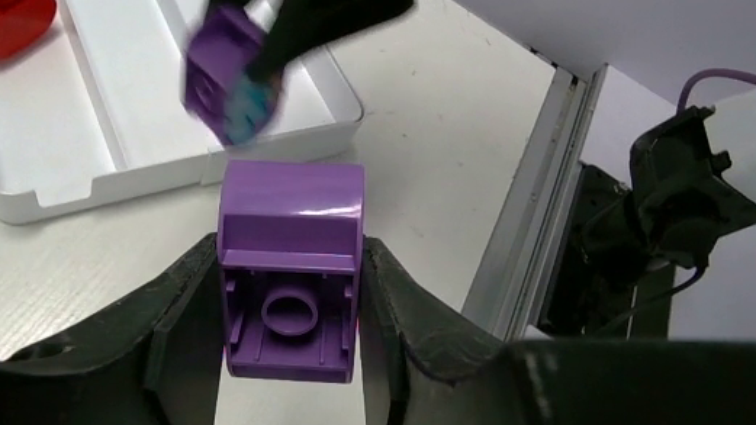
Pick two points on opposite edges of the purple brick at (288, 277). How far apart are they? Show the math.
Actual size ≈ 5.6 cm
Edge pixels: (285, 378), (293, 164)
Size in the image = √((293 − 285)² + (378 − 164)²) = 214 px
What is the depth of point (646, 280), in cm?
48.3
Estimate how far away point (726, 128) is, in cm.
36.4
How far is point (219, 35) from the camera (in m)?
0.256
